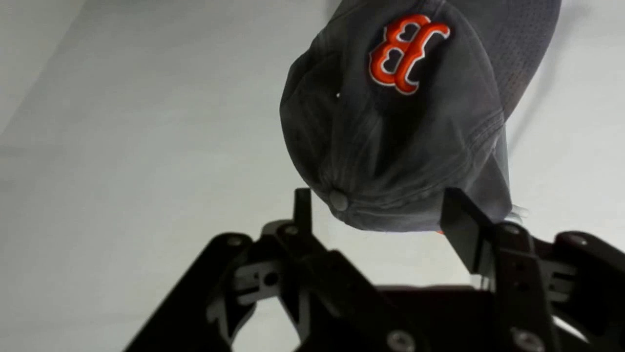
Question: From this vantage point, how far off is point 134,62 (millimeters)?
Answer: 1026 millimeters

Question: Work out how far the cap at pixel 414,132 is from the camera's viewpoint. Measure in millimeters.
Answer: 197 millimeters

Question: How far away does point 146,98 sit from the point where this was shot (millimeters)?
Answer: 943 millimeters

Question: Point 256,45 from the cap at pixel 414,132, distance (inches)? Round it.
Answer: 33 inches

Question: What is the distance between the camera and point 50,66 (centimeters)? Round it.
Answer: 112 centimeters

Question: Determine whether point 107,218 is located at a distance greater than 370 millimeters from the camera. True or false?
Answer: true

